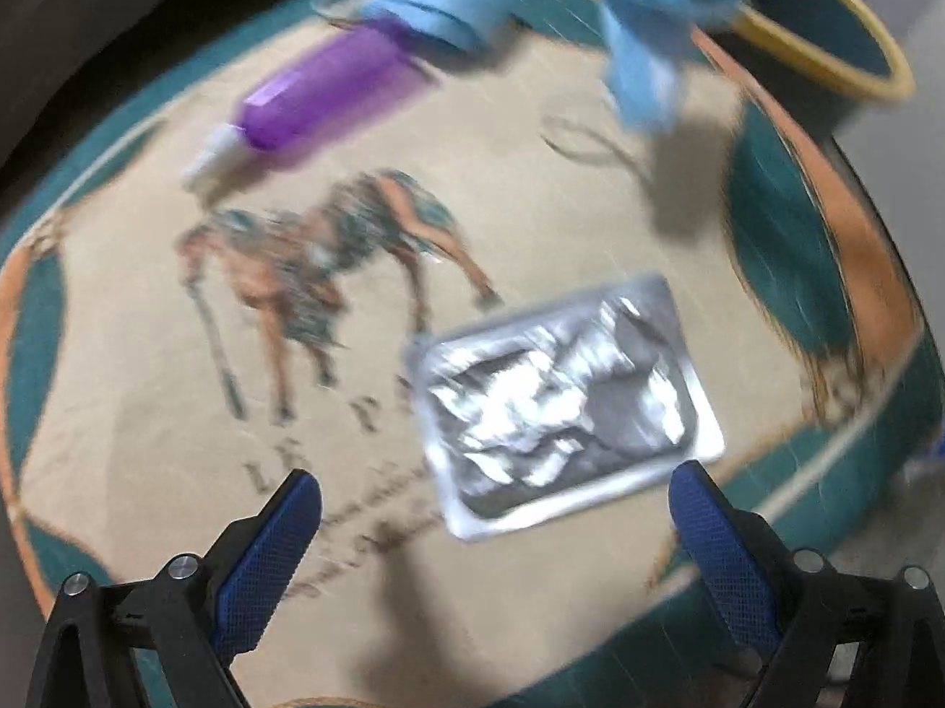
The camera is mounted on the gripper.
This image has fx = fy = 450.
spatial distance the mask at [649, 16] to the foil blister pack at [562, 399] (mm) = 130
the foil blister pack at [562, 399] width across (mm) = 99
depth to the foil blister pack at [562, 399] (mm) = 149
